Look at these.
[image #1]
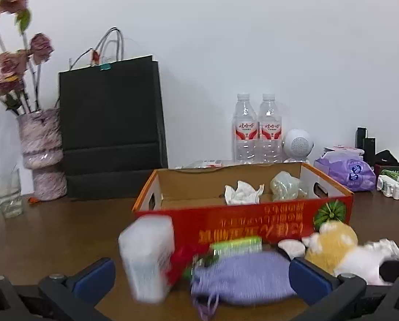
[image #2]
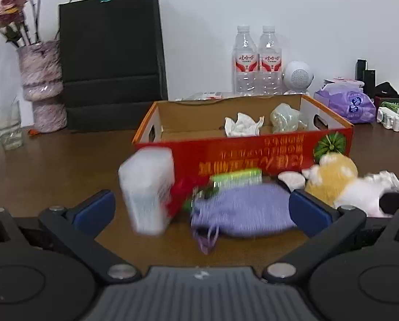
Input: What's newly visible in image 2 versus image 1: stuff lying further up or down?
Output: down
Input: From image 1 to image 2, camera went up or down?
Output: down
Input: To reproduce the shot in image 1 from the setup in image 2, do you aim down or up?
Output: up
